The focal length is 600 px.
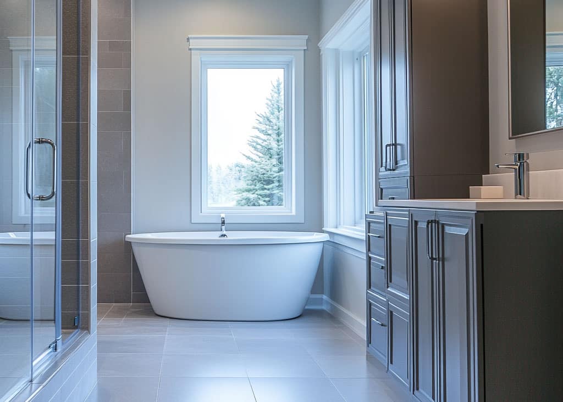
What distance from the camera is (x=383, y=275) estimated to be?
10.6 ft

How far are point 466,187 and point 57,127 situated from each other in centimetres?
187

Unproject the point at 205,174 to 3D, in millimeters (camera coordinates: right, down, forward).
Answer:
(-684, -240, 5418)

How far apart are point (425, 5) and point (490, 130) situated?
66cm

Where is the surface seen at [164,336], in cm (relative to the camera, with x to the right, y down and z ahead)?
(-80, 92, 411)

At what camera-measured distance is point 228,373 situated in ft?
10.6

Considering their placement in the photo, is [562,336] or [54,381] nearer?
[562,336]

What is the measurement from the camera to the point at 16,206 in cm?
196

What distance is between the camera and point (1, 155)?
5.87ft

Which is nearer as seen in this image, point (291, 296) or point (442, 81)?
point (442, 81)

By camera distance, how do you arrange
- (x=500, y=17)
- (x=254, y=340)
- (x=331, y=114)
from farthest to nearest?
(x=331, y=114) > (x=254, y=340) > (x=500, y=17)

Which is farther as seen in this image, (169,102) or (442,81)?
(169,102)

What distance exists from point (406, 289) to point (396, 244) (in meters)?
0.23

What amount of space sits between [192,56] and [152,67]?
0.37m

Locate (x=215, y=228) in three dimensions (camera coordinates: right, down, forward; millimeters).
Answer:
(-589, 242, 5359)

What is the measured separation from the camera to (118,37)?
521cm

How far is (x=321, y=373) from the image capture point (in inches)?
127

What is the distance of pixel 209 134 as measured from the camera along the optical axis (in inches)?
216

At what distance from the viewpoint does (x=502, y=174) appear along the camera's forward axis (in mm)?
2674

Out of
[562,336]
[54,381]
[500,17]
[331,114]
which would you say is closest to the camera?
[562,336]

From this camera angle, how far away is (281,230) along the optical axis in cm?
539

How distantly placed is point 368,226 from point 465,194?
799 millimetres

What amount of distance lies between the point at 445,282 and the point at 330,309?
3.03 m
